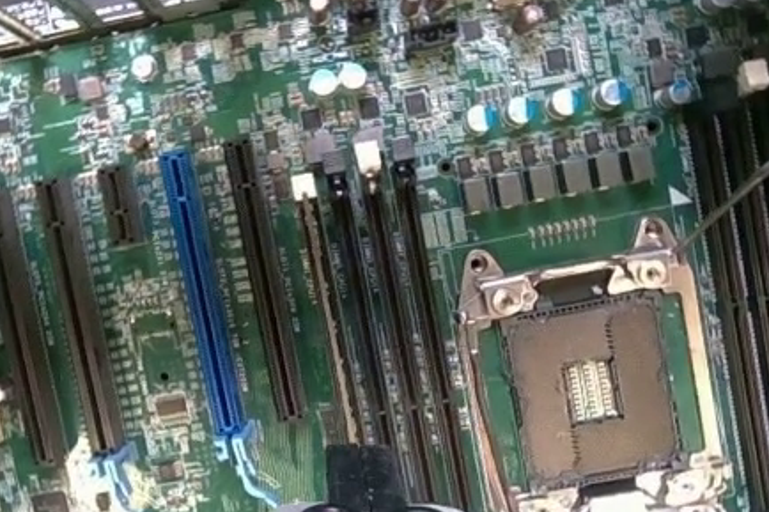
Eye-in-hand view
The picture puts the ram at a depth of 8.8 in.
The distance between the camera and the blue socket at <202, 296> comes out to 8.6 in.
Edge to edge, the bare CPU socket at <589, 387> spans 1.9 in.
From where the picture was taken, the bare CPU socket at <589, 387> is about 8.7 in away.
